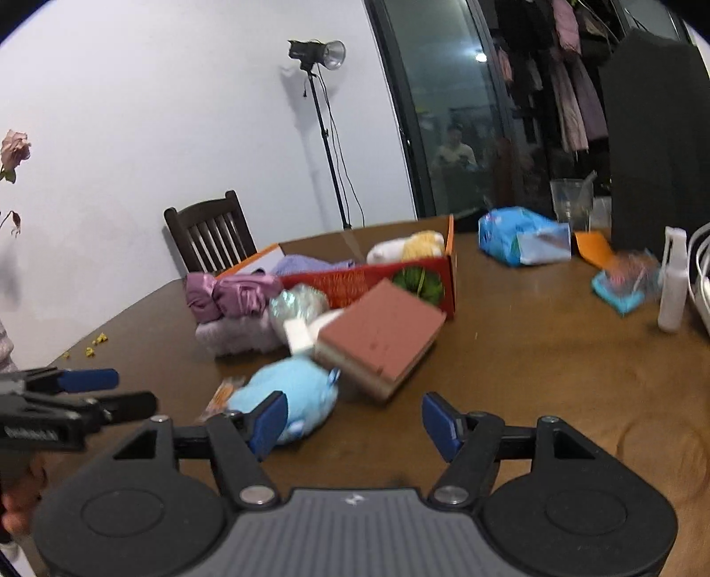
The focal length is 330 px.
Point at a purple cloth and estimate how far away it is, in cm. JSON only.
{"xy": [235, 295], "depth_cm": 32.0}
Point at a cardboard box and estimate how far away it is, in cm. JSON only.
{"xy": [344, 287], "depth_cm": 34.9}
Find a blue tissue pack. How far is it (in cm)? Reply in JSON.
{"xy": [518, 237], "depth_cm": 40.7}
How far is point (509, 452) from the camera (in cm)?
8.9
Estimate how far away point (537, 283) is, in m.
0.37
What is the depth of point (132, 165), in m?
0.79
